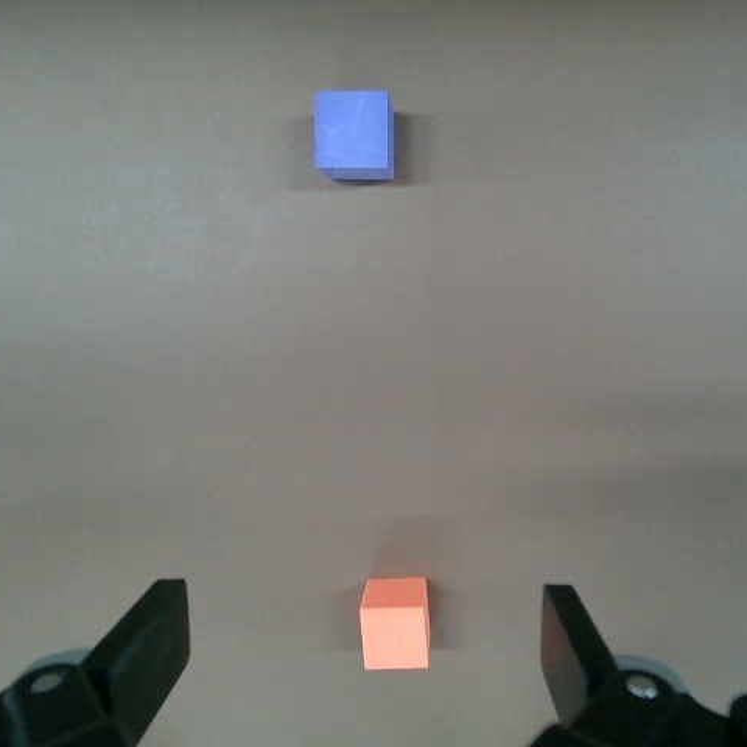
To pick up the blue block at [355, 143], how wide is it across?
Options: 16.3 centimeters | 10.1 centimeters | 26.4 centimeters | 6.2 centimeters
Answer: 6.2 centimeters
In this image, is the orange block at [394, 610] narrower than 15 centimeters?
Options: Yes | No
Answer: Yes
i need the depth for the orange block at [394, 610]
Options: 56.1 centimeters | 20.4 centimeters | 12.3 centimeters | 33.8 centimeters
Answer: 56.1 centimeters
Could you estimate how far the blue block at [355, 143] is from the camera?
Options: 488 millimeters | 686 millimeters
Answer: 488 millimeters
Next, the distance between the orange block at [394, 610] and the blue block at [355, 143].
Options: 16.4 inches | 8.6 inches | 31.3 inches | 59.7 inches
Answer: 16.4 inches
